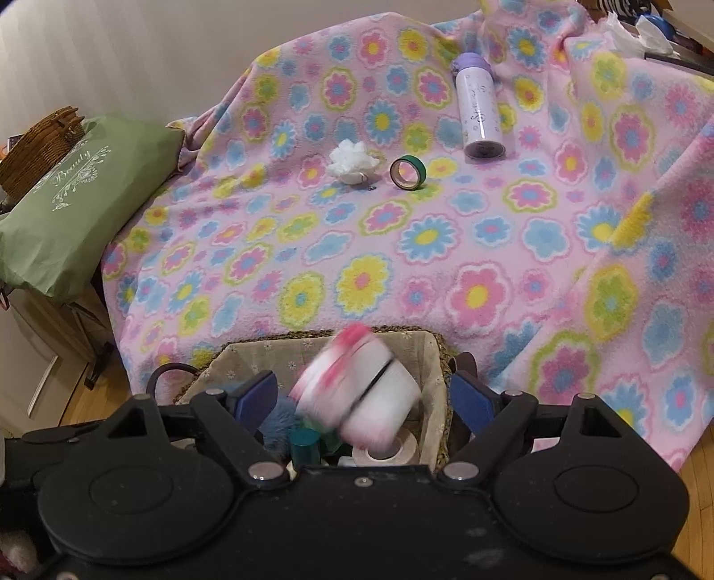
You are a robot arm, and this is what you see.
**Question:** How much farther than the point at x=277, y=348 is the point at x=466, y=105 from the camera (centimeters)?
**Answer:** 10.4cm.

**Question:** The point at x=185, y=255 from the point at x=277, y=348, distance (centimeters)?
**Answer:** 27.7cm.

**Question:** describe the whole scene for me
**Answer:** A dark gripper with blue pads is over a fabric-lined basket, with a blurry pink and white item between its jaws. Behind it, a floral blanket holds a pale bottle with a lavender cap, a green roll of tape and a crumpled white wad. A green bag and a wicker basket are off to the left.

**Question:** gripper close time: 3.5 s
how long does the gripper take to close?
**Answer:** The gripper close time is 3.5 s.

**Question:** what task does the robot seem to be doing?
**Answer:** It looks like it's moving a pink and white item into or out of the lined basket.

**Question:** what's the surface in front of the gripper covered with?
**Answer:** It's covered with a pink fleecy blanket with a colorful flower pattern.

